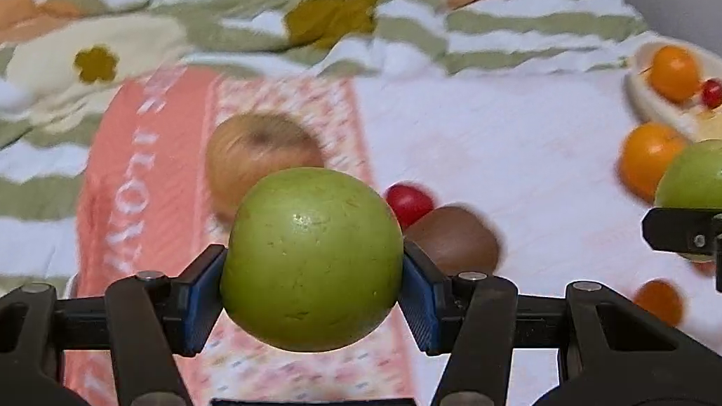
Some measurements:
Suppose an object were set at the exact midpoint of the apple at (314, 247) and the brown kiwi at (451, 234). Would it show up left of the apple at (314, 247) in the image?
No.
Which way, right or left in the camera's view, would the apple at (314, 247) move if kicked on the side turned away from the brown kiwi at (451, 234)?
Right.
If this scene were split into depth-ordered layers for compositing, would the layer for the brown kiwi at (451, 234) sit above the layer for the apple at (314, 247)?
No.
